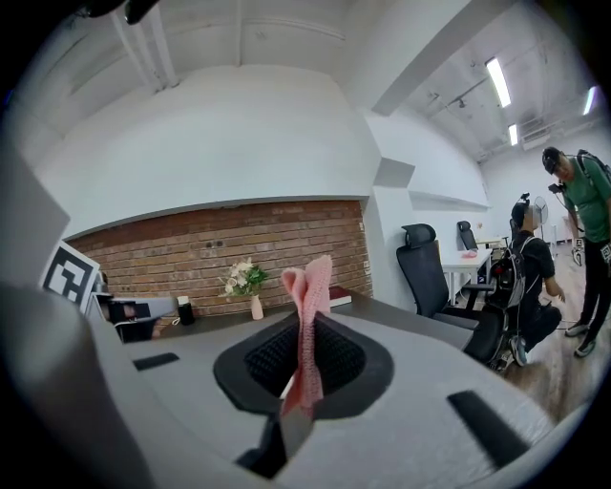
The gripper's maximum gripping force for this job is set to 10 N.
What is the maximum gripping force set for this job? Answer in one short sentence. The maximum gripping force is 10 N.
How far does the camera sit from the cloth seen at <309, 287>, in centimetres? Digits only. 10.8
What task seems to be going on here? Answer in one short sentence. The gripper seems to be picking up or moving a pink cloth.
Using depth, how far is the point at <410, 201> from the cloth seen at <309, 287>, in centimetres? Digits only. 133.3
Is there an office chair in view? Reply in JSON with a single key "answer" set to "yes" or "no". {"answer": "yes"}
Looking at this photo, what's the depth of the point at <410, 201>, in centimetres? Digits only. 105.0
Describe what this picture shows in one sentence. A fisheye view from a gripper shows a pink cloth-like item at its jaws, with a brick and white wall, a vase of flowers, office chairs and two people in the room beyond.
